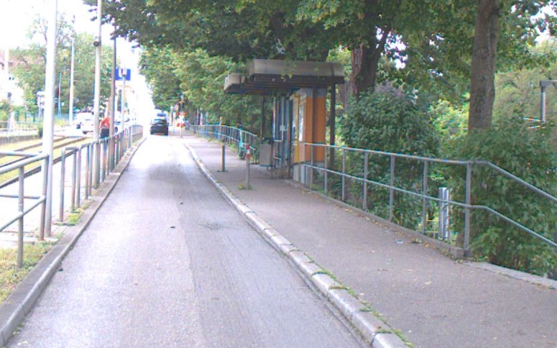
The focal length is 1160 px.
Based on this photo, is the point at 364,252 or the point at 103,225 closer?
the point at 364,252

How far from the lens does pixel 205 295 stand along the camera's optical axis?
9660 mm

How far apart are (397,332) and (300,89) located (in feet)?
72.5

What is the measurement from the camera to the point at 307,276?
10883mm

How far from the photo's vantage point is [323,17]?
21.2 metres

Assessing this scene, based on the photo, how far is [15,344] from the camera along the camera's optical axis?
760 centimetres

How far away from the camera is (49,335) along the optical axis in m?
7.80

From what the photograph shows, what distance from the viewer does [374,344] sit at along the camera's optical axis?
7.58m

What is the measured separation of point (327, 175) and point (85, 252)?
46.4 feet

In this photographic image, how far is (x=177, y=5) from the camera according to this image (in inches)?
969

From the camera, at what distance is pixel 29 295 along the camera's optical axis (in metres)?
8.82

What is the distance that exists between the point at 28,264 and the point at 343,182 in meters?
15.5

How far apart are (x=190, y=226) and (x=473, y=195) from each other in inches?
181

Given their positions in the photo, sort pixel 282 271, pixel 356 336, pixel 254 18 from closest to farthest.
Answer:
pixel 356 336, pixel 282 271, pixel 254 18

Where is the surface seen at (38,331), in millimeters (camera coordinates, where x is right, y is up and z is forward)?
(-1660, -1039, 8022)

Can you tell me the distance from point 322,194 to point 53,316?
590 inches

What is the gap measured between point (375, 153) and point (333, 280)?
10480 millimetres

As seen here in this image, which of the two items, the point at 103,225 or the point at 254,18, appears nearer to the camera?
the point at 103,225

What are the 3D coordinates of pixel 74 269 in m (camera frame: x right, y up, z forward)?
(-1.93, -0.86, 10.94)

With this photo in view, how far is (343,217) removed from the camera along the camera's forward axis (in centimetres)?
1797

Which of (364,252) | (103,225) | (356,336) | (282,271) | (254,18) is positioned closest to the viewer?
(356,336)

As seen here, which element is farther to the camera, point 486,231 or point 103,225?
point 103,225

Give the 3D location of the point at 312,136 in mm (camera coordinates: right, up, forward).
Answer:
(740, 801, 26004)
